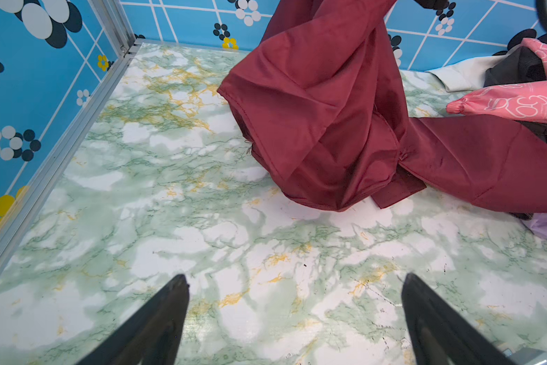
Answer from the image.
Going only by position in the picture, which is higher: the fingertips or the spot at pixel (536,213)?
The spot at pixel (536,213) is higher in the picture.
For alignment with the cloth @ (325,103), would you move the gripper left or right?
Right, that's it.
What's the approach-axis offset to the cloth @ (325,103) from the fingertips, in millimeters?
The cloth @ (325,103) is 132 millimeters ahead.
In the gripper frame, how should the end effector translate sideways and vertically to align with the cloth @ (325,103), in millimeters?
It's 32 millimeters right and 35 millimeters up.
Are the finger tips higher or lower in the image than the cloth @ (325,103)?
The finger tips are lower in the image.
